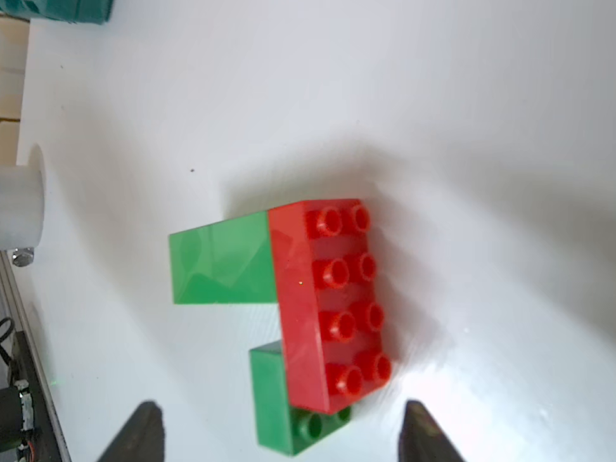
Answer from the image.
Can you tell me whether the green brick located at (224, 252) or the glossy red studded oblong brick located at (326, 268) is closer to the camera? the glossy red studded oblong brick
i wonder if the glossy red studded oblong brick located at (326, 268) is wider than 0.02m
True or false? true
